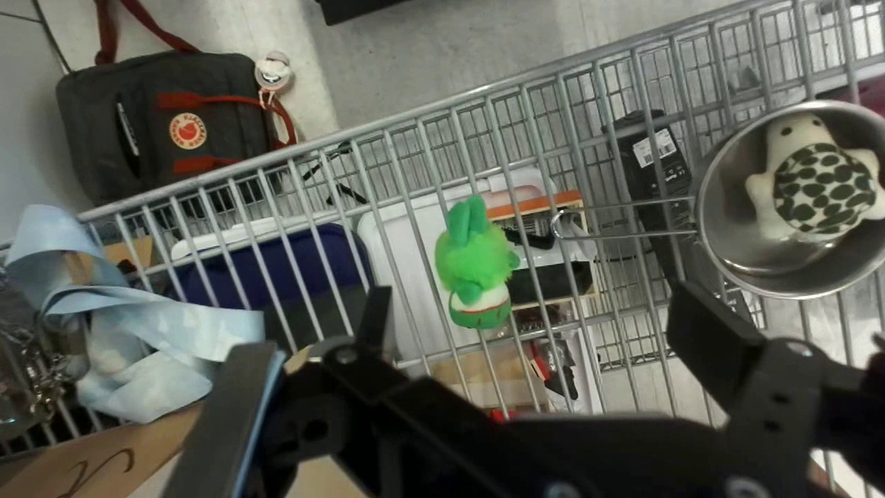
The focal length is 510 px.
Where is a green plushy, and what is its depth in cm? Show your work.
Pixel: (474, 256)
Edge pixels: (458, 203), (497, 326)
Span in pixels = √((497 - 458)² + (326 - 203)²) = 129 px
True span ≈ 8.1 cm
Depth = focal length · true span / span in pixels = 510 · 8.1 / 129 = 32.0 cm
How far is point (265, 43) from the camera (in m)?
1.007
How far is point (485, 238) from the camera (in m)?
0.298
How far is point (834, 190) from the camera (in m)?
0.236
